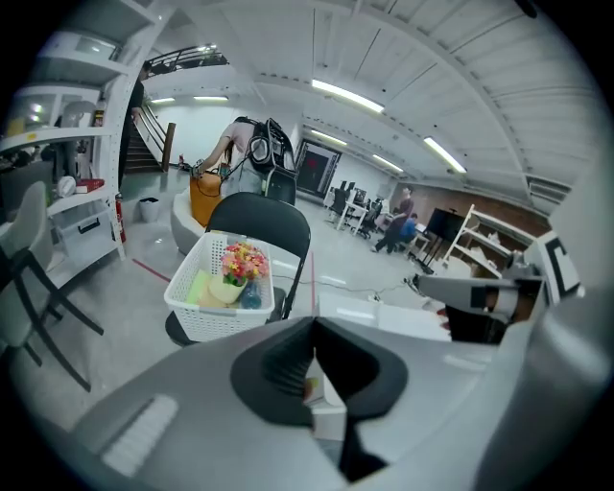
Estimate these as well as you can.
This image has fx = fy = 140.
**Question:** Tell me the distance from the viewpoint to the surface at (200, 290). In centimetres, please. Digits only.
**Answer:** 36.6

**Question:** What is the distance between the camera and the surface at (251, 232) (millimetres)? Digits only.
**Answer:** 579

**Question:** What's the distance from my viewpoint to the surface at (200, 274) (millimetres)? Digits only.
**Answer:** 401

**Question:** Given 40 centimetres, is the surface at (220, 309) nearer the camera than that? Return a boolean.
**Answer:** True

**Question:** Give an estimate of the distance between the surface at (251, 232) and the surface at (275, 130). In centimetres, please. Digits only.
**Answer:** 84.2

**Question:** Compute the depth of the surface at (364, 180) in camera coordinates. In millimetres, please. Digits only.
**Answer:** 5602

